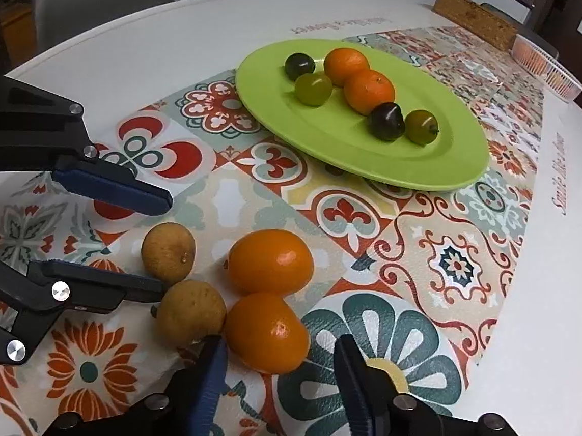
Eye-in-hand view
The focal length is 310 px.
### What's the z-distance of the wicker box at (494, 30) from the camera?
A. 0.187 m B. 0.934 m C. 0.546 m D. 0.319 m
C

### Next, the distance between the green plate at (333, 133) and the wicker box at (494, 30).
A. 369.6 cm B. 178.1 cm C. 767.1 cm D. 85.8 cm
D

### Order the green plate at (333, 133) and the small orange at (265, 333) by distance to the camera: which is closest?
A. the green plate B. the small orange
B

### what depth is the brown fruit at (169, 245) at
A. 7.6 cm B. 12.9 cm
B

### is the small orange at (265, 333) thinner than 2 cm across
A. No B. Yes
A

